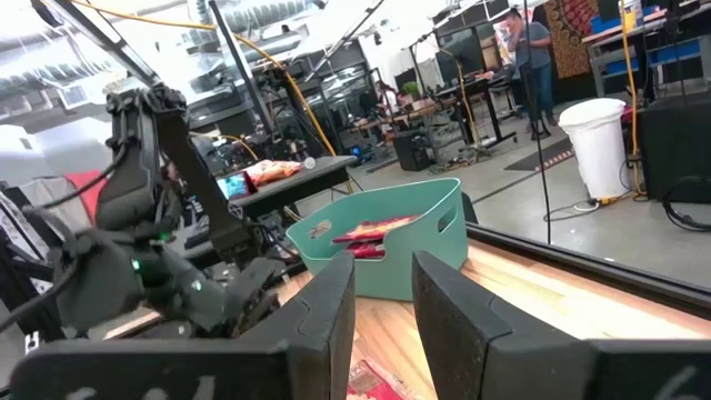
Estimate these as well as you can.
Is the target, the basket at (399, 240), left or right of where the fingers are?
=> Hmm, right.
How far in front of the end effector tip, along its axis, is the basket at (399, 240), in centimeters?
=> 31.7 centimeters from the fingertips.
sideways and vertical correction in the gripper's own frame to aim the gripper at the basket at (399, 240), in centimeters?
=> Shift 4.5 centimeters right and 15.1 centimeters down.
